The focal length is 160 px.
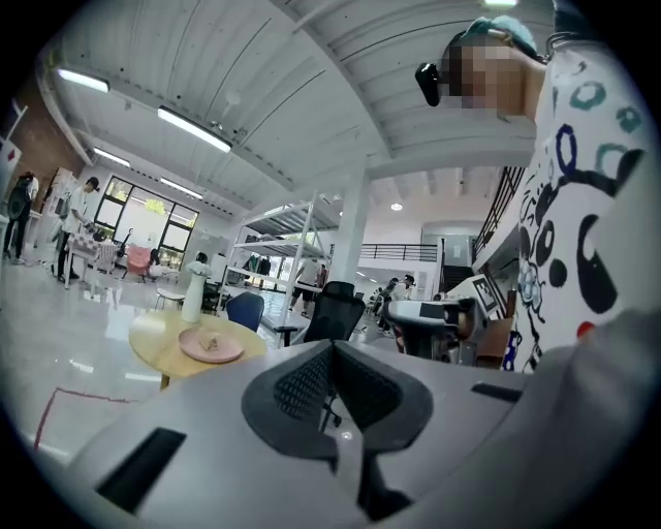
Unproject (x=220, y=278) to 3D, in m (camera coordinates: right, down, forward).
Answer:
(-3.642, 0.494, 4.602)

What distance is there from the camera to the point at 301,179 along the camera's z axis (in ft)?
9.05

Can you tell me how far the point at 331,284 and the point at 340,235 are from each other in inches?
24.02

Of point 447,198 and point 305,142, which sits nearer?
point 305,142

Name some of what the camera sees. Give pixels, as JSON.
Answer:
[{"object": "plate", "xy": [190, 343]}]

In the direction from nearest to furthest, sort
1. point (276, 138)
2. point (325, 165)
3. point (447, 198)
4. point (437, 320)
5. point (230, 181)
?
point (437, 320) < point (276, 138) < point (325, 165) < point (230, 181) < point (447, 198)

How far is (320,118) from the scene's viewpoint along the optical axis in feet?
4.92

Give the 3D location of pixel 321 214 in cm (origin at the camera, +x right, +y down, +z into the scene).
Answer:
(-9.1, -57.8, 177.9)

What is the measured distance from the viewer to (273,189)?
10.731ft

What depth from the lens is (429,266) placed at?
19.339 ft

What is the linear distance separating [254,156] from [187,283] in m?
4.42

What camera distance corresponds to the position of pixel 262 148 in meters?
2.07

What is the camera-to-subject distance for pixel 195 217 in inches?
169.23

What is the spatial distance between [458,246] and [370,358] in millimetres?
8346

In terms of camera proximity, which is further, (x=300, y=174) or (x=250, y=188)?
(x=250, y=188)

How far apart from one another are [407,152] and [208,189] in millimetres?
4357

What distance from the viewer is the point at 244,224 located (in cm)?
267.4

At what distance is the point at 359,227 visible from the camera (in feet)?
5.87
